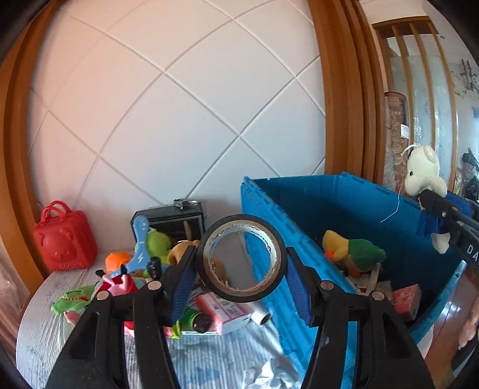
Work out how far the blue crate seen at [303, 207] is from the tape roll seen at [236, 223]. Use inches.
22.4
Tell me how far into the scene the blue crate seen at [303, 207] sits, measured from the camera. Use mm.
638
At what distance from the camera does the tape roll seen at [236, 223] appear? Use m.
0.119
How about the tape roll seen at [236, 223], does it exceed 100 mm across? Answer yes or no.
No
